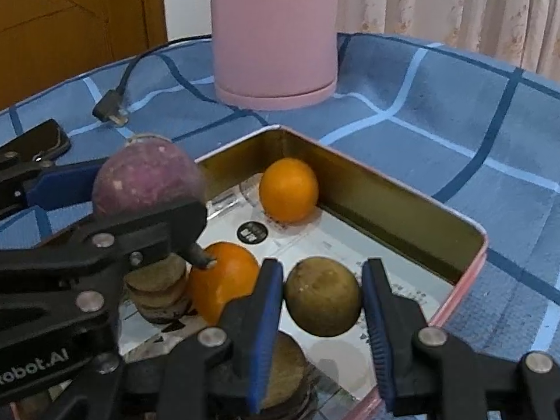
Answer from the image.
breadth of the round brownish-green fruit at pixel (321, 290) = 1 inch
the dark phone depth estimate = 11 inches
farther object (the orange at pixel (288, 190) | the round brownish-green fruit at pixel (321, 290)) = The orange
